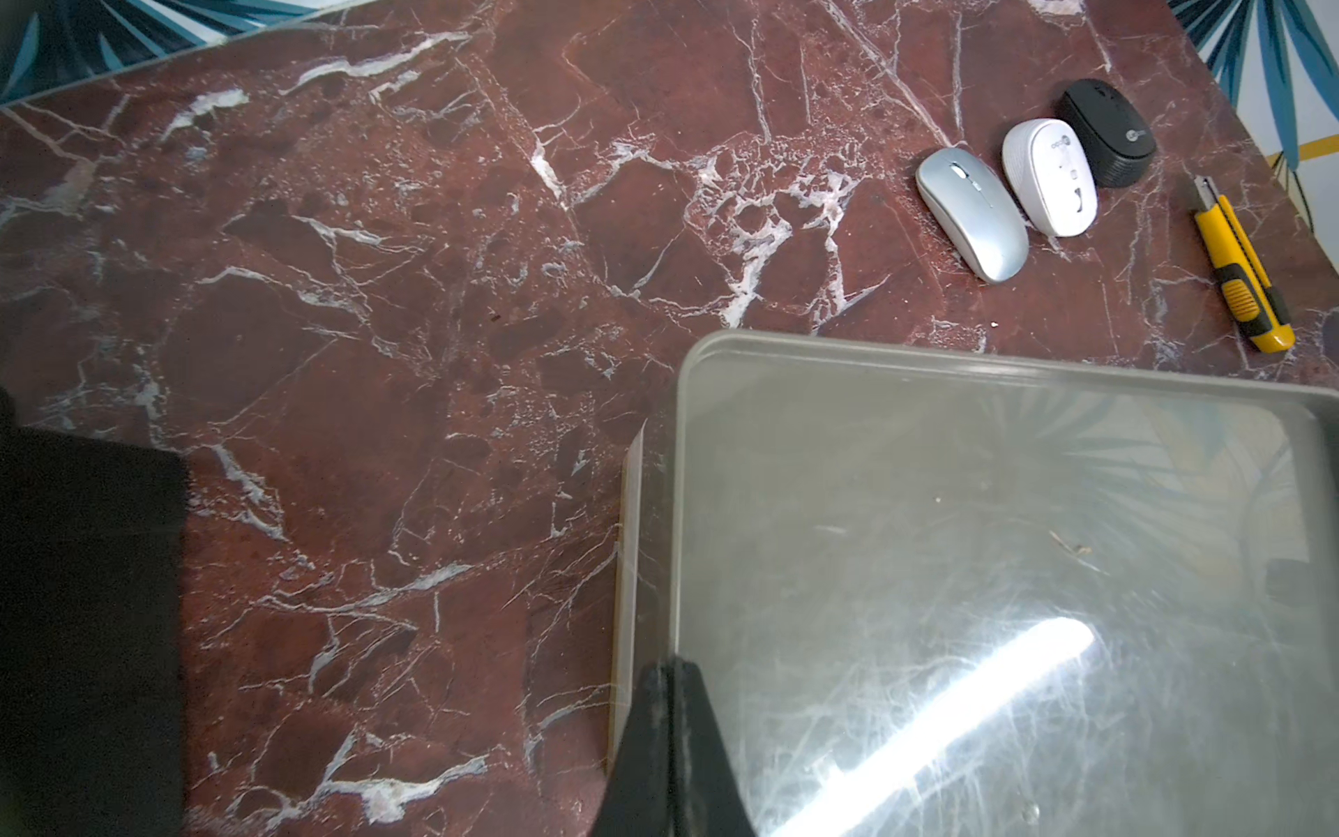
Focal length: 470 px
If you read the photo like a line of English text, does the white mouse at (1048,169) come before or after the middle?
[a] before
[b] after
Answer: b
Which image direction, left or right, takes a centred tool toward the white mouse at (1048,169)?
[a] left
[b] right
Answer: b
